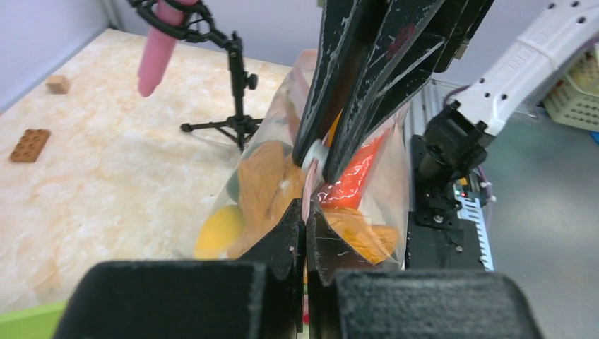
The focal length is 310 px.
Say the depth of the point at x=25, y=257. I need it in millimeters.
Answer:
385 mm
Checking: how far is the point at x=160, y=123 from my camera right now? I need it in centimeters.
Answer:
55.2 cm
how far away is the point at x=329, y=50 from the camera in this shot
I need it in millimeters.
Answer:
110 mm
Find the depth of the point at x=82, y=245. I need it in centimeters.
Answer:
40.3 cm
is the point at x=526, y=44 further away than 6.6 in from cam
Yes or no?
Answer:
yes
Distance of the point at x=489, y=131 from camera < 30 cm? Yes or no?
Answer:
no
